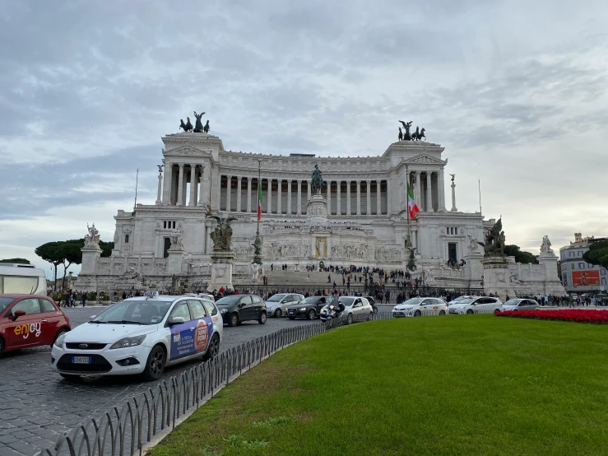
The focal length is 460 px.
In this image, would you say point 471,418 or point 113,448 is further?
point 471,418

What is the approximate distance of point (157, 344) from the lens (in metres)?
9.95

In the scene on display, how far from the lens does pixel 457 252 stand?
79.6 m

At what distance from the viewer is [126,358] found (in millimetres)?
9211

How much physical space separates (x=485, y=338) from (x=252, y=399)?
8.81m

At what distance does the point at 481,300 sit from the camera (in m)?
30.6

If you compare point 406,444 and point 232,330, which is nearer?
point 406,444

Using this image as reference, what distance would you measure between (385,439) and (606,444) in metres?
2.51

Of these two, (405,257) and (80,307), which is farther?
(405,257)

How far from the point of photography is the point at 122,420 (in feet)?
23.0

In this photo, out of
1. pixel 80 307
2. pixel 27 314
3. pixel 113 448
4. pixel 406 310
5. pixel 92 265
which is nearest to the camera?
pixel 113 448

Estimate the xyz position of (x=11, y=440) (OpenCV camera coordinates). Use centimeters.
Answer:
(-386, 281, 609)

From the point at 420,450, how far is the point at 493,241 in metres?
36.0

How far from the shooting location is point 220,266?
3697cm

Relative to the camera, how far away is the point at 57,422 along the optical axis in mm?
6871

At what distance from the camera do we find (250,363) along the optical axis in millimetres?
11164

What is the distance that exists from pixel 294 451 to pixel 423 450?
145 centimetres

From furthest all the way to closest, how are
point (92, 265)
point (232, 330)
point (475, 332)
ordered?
point (92, 265) > point (232, 330) > point (475, 332)

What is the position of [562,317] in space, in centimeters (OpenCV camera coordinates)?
(1173, 405, 2094)

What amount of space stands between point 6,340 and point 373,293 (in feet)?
115

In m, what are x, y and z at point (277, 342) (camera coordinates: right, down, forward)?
(-0.80, 3.50, 14.08)

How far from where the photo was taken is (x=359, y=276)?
5225 cm

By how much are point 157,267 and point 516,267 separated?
41885 mm
